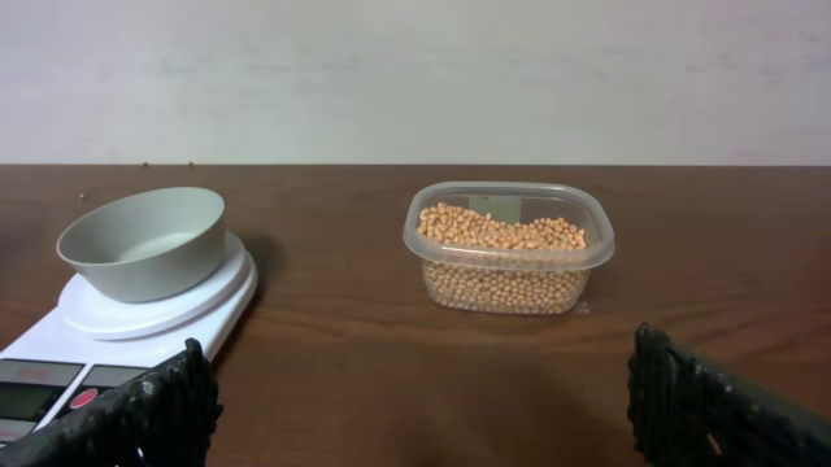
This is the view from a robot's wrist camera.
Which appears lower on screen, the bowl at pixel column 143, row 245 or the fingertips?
The fingertips are lower in the shot.

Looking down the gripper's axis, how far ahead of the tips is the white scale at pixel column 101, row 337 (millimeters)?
170 mm.

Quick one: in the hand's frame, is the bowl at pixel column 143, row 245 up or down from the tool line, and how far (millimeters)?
In the end effector's frame, the vertical correction needed to align with the bowl at pixel column 143, row 245 is 97 mm down.

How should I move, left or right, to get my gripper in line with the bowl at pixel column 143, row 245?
Going by the photo, left.

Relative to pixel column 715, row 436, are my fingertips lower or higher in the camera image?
The fingertips are higher in the camera image.

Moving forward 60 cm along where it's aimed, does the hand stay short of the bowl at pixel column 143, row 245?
no

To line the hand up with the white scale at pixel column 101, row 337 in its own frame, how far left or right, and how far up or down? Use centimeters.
The gripper should go 22.6 cm left and 12.6 cm down.

